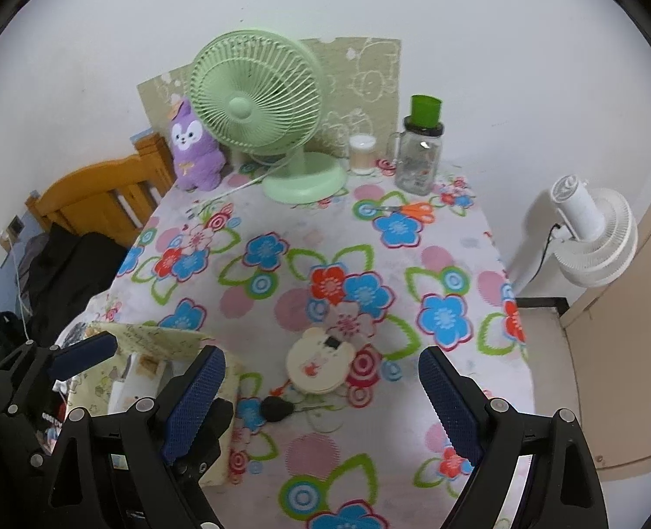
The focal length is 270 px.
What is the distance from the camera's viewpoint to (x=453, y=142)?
0.52m

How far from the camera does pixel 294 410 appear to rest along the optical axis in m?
0.27

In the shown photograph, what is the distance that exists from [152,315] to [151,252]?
0.506ft

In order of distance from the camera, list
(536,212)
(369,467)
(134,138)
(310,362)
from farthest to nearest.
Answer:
(536,212), (134,138), (310,362), (369,467)

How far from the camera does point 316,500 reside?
0.20 metres

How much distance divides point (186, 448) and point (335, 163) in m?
0.54

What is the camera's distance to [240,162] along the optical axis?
2.008 feet

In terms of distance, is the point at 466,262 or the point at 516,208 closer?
the point at 466,262

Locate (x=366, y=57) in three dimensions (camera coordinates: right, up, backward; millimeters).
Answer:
(81, 402, -401)

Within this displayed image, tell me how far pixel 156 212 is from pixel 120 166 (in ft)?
0.78

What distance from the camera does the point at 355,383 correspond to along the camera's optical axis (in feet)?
0.93

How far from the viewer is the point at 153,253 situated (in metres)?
0.45

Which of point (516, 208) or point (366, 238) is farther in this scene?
point (516, 208)

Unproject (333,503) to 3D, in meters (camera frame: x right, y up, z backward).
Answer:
(0.009, -0.249, -0.197)

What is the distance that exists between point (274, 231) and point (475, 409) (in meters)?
0.42

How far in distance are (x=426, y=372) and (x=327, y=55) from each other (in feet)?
1.79

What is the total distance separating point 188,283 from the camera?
39.1 cm

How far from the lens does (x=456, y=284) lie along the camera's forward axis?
356 millimetres

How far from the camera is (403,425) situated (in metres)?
0.25

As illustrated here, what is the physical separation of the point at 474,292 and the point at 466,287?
15 mm

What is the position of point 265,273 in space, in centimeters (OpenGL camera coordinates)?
(-9.0, -1.4, -39.3)

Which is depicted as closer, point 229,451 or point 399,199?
point 229,451

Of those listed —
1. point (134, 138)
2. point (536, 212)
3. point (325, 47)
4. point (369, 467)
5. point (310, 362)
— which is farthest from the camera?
point (536, 212)
